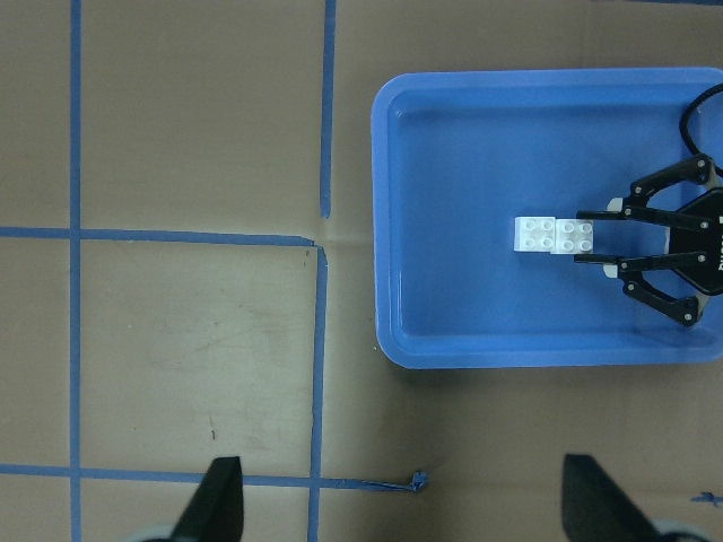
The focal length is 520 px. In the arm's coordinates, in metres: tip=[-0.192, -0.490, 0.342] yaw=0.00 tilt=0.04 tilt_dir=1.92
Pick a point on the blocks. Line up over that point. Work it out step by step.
Blocks: pixel (552, 236)
Where the gripper would land: (383, 312)
Offset right in the picture ≈ 0.157 m
Offset up in the picture ≈ 0.068 m
Picture right, in the arm's axes = (cos(yaw), sin(yaw)) = (cos(0.00), sin(0.00)) = (1.000, 0.000)
Picture up, in the arm's axes = (-sin(yaw), cos(yaw)) = (0.000, 1.000)
Move = offset right × picture right + offset up × picture up = 0.157 × (1.000, 0.000) + 0.068 × (0.000, 1.000) = (0.157, 0.068) m
Target = tip + move = (-0.192, -0.490) + (0.157, 0.068) = (-0.035, -0.422) m
Distance to move = √(0.157² + 0.068²) = 0.171 m
Lined up before the move (within 0.02 m)? 0.171 ≥ 0.02, so no
